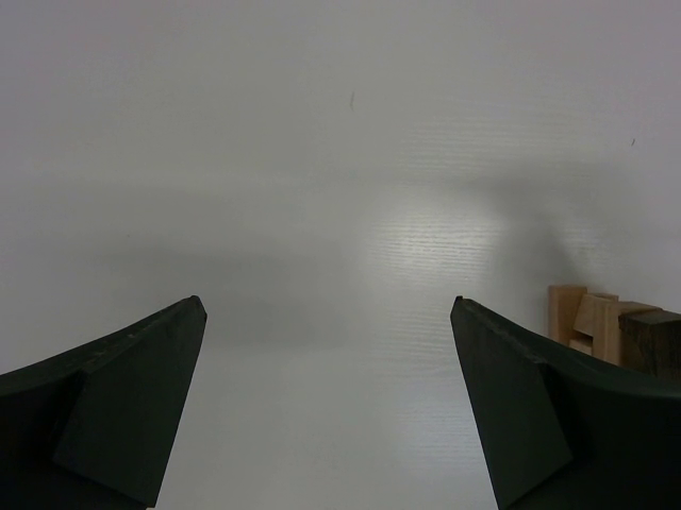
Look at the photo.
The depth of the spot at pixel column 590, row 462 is 7cm.
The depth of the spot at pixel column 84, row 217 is 33cm.
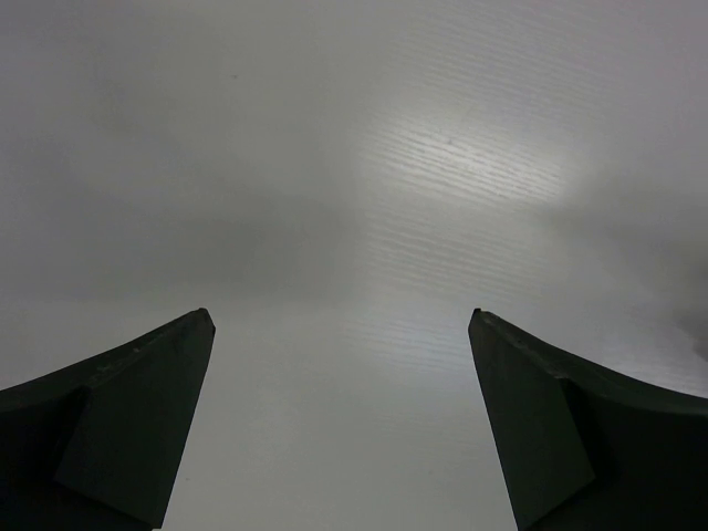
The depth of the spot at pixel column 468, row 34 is 22cm.
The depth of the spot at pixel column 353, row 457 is 30cm.
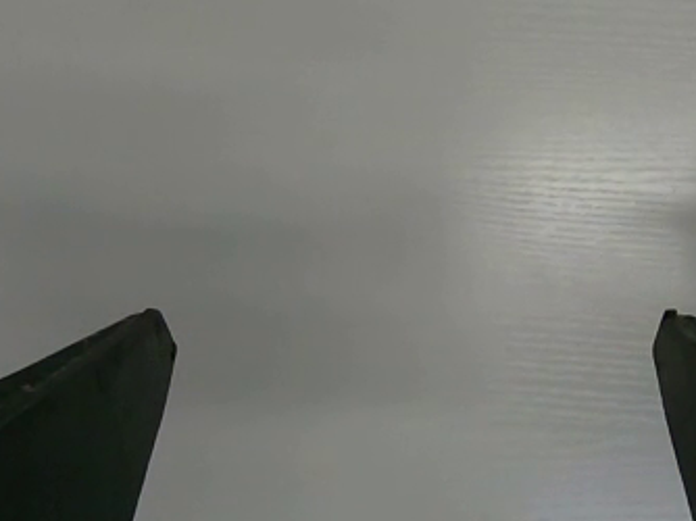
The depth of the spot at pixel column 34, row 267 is 34cm.
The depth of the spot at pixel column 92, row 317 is 34cm.
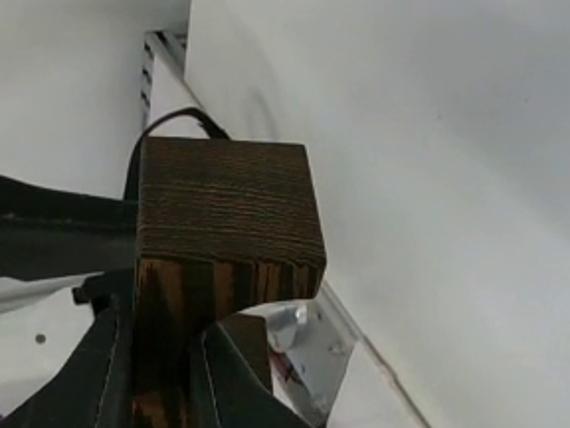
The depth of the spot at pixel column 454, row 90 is 42cm.
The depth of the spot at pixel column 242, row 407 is 10cm.
